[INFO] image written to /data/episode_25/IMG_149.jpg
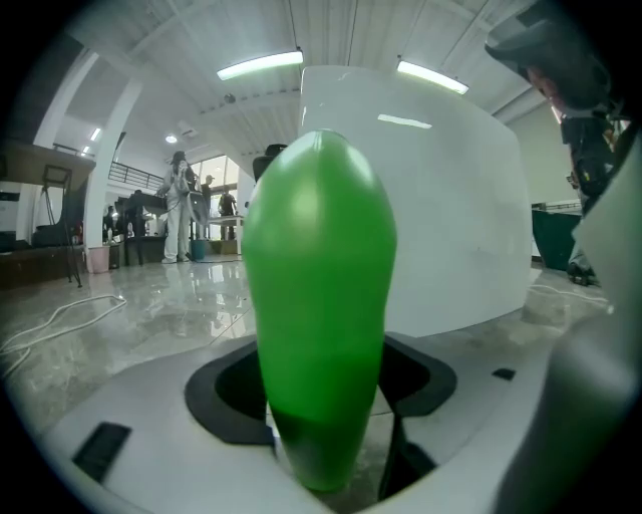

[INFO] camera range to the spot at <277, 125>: 2.67 meters
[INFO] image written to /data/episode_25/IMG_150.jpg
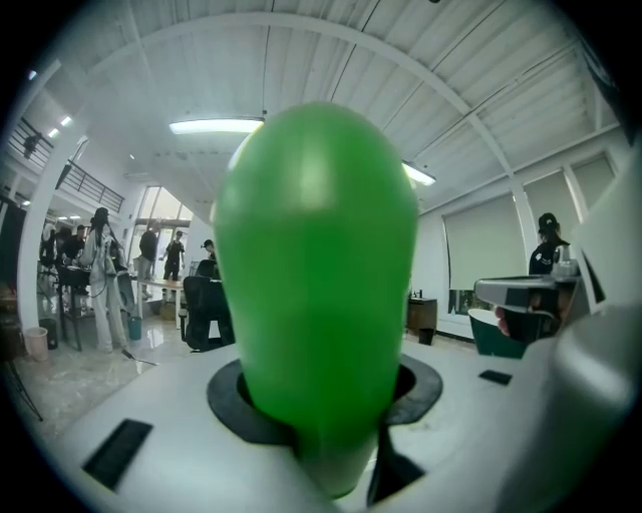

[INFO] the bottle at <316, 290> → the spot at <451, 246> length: 3.95 meters
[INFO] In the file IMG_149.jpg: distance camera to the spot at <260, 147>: 3.46 meters
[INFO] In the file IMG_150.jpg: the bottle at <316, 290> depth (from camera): 0.10 meters
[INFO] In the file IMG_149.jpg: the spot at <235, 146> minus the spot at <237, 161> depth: -0.50 meters
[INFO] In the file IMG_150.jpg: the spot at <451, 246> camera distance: 2.79 meters
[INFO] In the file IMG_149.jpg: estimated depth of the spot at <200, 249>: 1.92 meters
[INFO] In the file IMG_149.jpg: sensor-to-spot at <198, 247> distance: 1.90 meters
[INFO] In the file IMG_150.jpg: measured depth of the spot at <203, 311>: 1.04 meters
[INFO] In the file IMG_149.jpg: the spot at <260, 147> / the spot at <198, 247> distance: 3.27 meters
